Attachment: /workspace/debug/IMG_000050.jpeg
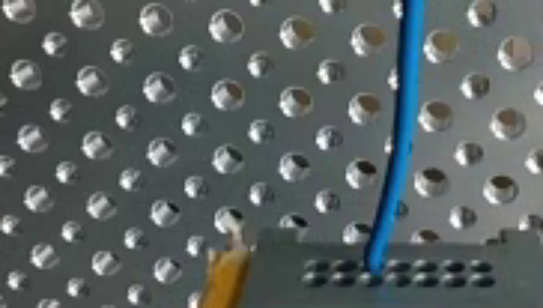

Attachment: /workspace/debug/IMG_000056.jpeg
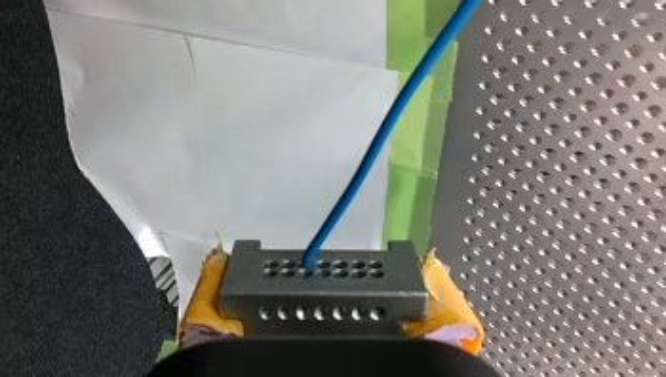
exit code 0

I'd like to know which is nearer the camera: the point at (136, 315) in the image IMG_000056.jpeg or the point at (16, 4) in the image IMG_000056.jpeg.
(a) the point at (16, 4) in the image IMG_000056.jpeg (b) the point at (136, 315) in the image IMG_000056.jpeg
a
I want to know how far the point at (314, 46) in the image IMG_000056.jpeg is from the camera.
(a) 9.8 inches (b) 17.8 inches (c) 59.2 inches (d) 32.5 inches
b
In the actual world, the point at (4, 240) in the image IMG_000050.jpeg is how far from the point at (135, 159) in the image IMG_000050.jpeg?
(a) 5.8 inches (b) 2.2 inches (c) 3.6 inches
b
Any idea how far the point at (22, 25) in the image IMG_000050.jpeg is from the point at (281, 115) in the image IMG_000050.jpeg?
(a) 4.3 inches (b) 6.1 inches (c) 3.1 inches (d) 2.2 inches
c
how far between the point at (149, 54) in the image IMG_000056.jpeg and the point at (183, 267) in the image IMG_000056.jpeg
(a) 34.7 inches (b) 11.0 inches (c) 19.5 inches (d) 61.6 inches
b
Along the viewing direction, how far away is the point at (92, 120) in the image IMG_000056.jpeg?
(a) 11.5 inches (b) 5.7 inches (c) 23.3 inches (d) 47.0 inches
c
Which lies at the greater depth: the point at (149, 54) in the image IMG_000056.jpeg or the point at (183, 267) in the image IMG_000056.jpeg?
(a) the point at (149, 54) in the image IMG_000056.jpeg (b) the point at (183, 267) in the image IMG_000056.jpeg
b
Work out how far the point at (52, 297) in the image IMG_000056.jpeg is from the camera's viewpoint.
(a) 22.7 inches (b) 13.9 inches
a
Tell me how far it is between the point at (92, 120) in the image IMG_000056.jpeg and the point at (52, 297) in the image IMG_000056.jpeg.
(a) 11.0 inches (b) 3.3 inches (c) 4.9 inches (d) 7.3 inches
d
